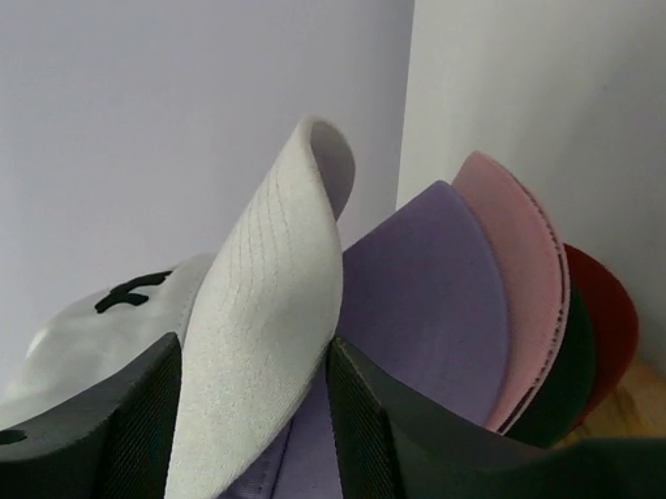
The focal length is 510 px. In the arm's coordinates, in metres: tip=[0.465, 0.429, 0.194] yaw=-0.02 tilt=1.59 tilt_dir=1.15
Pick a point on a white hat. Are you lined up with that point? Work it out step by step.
White hat: at (252, 312)
Where the gripper would land, going straight down: (305, 339)
Error right in the image ≈ -0.003 m
Error up in the image ≈ 0.019 m
Image right, in the arm's axes = (cos(yaw), sin(yaw)) = (cos(-0.02), sin(-0.02)) = (1.000, -0.020)
Image up, in the arm's axes = (-sin(yaw), cos(yaw)) = (0.020, 1.000)
Move = error right × image right + error up × image up = -0.003 × (1.000, -0.020) + 0.019 × (0.020, 1.000) = (-0.003, 0.019) m
Goal = tip + move = (0.465, 0.429) + (-0.003, 0.019) = (0.462, 0.448) m
Length of the move = √((-0.003)² + 0.019²) = 0.019 m
Lined up (within 0.02 m)? 0.019 < 0.02, so yes
